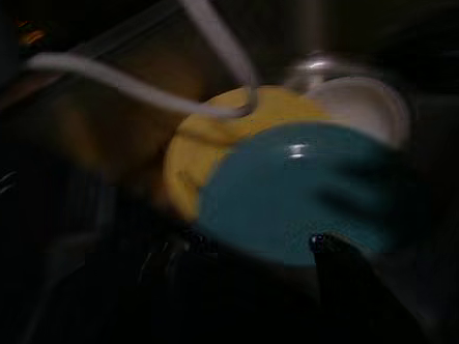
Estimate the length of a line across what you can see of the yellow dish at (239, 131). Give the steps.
Real size ~ 19.6 cm
Opposite edges: (166, 186), (293, 92)
Apparent size = sqrt((293 - 166)**2 + (186 - 92)**2) = 158 px
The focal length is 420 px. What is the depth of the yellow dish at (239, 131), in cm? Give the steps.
Depth = focal length * real size / apparent size = 420 * 19.6 / 158 = 52.1 cm
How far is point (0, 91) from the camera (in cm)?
34.8
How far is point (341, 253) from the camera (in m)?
0.099
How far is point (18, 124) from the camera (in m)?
0.372
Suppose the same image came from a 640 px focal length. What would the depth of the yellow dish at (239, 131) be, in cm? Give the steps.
Depth = focal length * real size / apparent size = 640 * 19.6 / 158 = 79.4 cm
